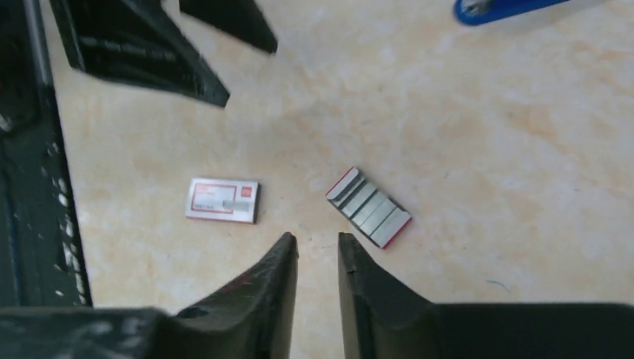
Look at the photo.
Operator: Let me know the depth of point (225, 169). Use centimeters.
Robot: Looks like 37.8 centimeters.
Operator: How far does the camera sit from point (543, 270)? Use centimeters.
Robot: Depth: 30.5 centimeters.
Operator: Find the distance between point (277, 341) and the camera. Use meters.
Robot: Around 0.103 meters.
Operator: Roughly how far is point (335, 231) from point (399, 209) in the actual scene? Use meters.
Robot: Around 0.061 meters.
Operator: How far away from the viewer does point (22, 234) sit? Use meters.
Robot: 0.395 meters.
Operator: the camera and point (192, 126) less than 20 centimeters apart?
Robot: no
